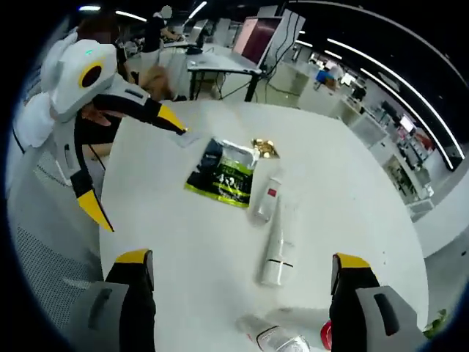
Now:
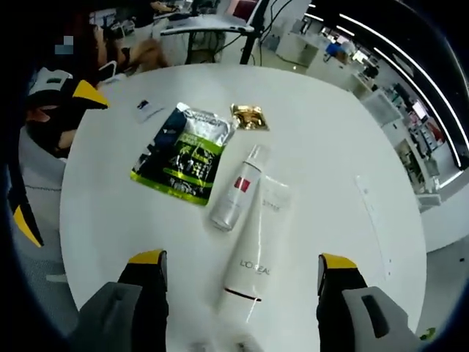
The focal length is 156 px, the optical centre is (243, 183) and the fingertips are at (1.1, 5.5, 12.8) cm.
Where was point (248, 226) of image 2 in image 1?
[277, 220]
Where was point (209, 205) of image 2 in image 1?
[250, 207]
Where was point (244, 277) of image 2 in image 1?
[281, 249]
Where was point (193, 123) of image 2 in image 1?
[228, 151]
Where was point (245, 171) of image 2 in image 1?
[273, 184]
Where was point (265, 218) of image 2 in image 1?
[287, 215]
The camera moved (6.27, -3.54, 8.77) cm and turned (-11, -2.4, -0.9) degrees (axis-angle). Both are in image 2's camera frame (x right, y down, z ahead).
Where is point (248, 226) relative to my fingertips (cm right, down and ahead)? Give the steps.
Match in image 1: (277, 220)
Lens distortion: small
With the camera's turn undone = (277, 220) rotated by (11, 2.4, 0.9) degrees = (283, 190)
Shift in y = 190 - 226 = -36 px
Pixels from centre = 190 - 183 = 7 px
Depth = (focal length × move down - pixels from centre × move ahead) / shift = (156 × (-3.54) - 7 × 8.77) / (-36) = (-552.24 - 61.39) / (-36) = -613.63 / (-36) = 17.0 cm
Right of the camera = (x - centre x) × depth / focal length = (248 - 243) × 17.0 / 156 = 0.5 cm
Down from the camera = (y - centre y) × depth / focal length = (226 - 183) × 17.0 / 156 = 4.7 cm
Offset = (right, down, depth) - fingertips = (0.5, 4.7, 17.0) - (1.1, 5.5, 12.8) = (-0.6, -0.8, 4.2) cm
Between the fingers? no
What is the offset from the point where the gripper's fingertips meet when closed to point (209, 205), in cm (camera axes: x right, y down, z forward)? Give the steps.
Match in image 1: (250, 207)
Lens distortion: small
With the camera's turn undone = (250, 207) rotated by (11, 2.4, 0.9) degrees = (256, 177)
Shift in x = 256 - 209 = 47 px
Pixels from centre = 256 - 243 = 13 px
Depth = (focal length × move right - pixels from centre × move ahead) / shift = (156 × 6.27 - 13 × 8.77) / 47 = (978.12 - 114.01) / 47 = 864.11 / 47 = 18.4 cm
Right of the camera ≈ -4.2 cm
Down from the camera ≈ 2.7 cm
Offset = (right, down, depth) - fingertips = (-4.2, 2.7, 18.4) - (1.1, 5.5, 12.8) = (-5.3, -2.8, 5.6) cm
Between the fingers? no
